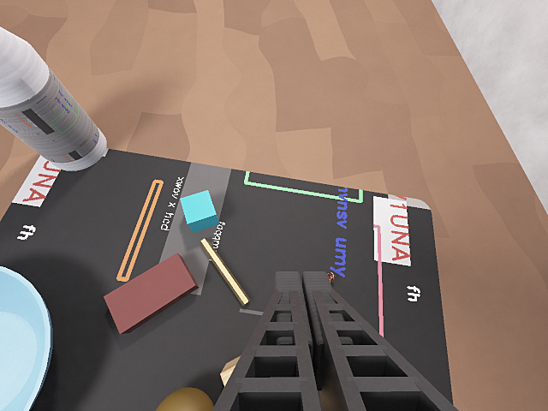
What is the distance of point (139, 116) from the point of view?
0.297 metres

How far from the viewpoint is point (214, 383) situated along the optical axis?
7.93 inches

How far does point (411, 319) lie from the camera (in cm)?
23.1

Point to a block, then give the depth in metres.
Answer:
[150, 294], 0.208 metres

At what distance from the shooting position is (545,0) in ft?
1.184

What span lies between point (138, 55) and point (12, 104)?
194 mm

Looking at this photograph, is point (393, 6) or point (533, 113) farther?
point (393, 6)

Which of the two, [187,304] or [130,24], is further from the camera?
[130,24]

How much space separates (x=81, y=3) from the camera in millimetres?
367

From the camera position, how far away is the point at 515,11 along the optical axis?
40.1 cm

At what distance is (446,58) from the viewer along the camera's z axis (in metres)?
0.380

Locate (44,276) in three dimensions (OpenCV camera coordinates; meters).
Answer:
(-0.196, 0.061, 0.223)

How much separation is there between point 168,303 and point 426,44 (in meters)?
0.483

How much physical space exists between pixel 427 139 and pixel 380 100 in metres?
0.076

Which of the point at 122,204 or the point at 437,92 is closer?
the point at 122,204

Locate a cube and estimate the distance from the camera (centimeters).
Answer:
[199,211], 22.9 centimeters

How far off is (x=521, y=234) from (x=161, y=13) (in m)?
0.531

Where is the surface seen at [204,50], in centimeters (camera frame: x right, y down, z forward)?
(-9.4, -20.7, 34.8)

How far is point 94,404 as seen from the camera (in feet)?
0.626

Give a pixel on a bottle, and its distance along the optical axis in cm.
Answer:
(44, 109), 20.2 cm
